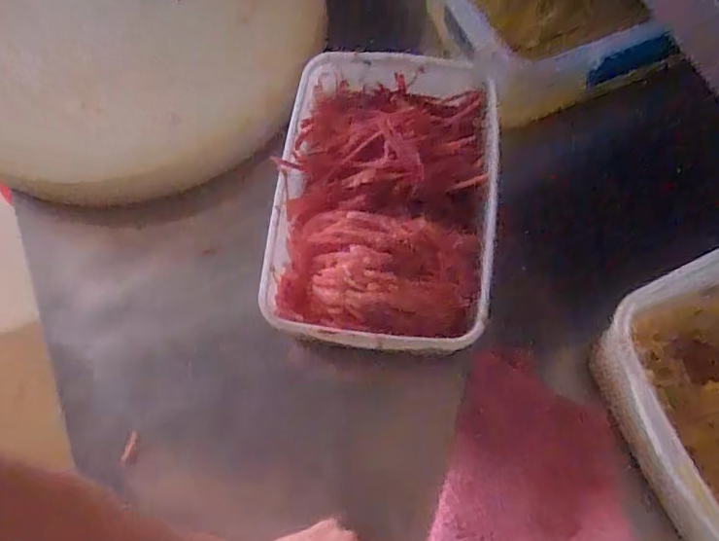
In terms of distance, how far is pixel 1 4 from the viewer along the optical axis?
47.8 centimetres

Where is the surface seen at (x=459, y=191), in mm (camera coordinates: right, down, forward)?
(83, -66, 478)

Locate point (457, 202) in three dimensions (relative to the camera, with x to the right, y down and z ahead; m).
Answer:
(0.080, -0.055, 0.471)

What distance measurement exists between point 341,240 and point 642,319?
0.231 m

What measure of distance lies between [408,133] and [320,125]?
78mm

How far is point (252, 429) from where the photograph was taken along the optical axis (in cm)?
53.2

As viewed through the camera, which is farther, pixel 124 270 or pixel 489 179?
pixel 124 270

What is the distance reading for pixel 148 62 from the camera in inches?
20.72

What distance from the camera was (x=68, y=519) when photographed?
328 mm

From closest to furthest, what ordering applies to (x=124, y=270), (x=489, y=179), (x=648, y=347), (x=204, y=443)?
(x=648, y=347) < (x=489, y=179) < (x=204, y=443) < (x=124, y=270)

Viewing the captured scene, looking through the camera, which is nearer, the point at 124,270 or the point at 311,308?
the point at 311,308

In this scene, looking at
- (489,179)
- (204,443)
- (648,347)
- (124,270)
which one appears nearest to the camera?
(648,347)

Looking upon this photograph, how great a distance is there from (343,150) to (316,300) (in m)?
0.144

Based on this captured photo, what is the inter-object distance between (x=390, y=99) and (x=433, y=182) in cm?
9.3

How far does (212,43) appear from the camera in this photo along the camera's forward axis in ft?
1.639

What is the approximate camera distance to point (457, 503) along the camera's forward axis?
17.38 inches

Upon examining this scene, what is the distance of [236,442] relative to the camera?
1.740ft

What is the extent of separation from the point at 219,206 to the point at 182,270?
0.072m

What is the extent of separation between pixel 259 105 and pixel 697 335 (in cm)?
43.7

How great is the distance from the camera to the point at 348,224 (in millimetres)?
453

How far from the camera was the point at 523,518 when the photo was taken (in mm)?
428

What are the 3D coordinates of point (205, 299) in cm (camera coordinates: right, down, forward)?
(-14.7, 2.7, 55.1)
